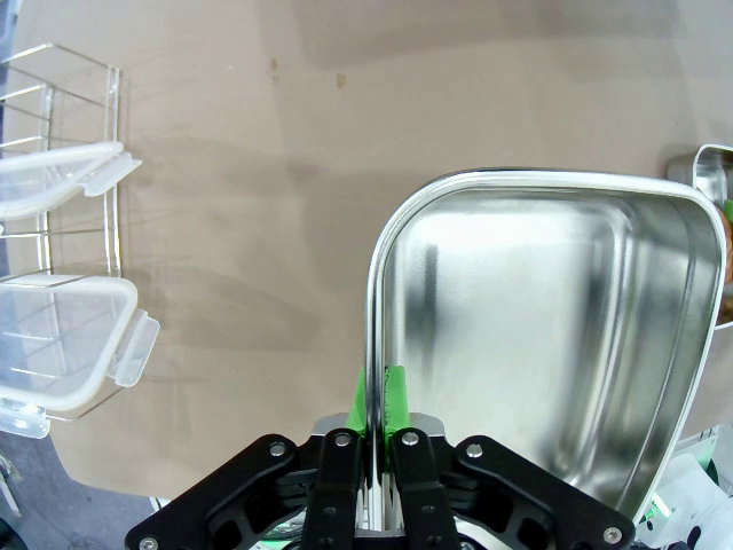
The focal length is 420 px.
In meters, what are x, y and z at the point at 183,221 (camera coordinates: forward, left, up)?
(0.331, 0.157, 0.049)

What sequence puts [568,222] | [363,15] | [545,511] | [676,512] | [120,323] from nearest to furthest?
[545,511]
[568,222]
[120,323]
[363,15]
[676,512]

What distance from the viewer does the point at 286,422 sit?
368mm

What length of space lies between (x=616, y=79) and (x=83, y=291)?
0.53 metres

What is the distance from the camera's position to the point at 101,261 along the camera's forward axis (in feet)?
1.09

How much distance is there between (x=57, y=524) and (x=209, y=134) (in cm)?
220.0

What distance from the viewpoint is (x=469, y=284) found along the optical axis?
20.6 centimetres

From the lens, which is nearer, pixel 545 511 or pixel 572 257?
pixel 545 511

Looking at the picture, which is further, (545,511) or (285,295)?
(285,295)

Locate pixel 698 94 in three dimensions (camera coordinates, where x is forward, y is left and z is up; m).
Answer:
(0.323, -0.373, 0.206)

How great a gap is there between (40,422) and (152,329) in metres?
0.11

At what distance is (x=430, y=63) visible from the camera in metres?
0.31

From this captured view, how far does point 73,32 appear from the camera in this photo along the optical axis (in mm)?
290

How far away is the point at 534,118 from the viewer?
32.5cm

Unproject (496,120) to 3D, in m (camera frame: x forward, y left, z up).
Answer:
(0.325, -0.111, 0.134)

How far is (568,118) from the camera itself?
32.6 cm

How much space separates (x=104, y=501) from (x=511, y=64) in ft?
6.50

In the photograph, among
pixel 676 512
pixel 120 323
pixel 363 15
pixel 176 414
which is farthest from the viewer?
pixel 676 512

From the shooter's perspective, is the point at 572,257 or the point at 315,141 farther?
the point at 315,141

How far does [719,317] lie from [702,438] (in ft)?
1.52

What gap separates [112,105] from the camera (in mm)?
308

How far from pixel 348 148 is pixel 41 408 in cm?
29.9

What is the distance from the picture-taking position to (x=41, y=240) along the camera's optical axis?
32.4 cm
